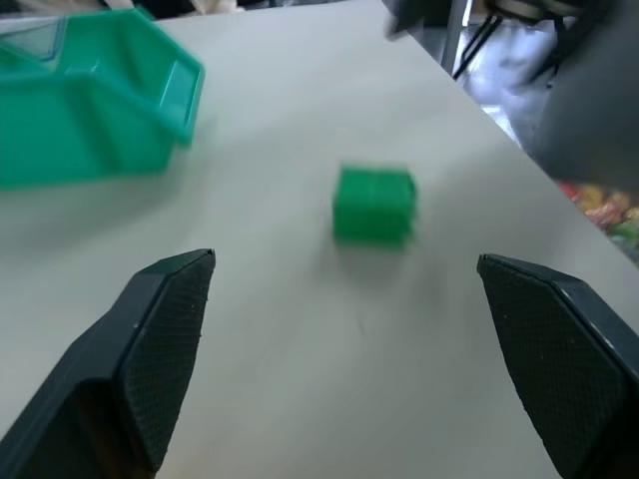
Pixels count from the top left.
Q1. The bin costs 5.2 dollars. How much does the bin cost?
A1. The bin costs 5.2 dollars.

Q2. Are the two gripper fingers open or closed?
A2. The gripper fingers are open, with a wide gap between them.

Q3. distance from camera to the block near (373, 204), in centimetres?
A3. That's 19.5 cm.

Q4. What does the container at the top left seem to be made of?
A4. It seems to be made of plastic.

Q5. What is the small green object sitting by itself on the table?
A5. A block

Q6. what's the gap in depth from the surface at (577, 384) to the surface at (80, 173)
Use centimetres.
A6. 21.9 cm more distance.

Q7. From this vantage point, how far off is the surface at (329, 271), in centimetres?
A7. About 20.5 cm from the camera.

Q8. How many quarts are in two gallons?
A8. Eight quarts

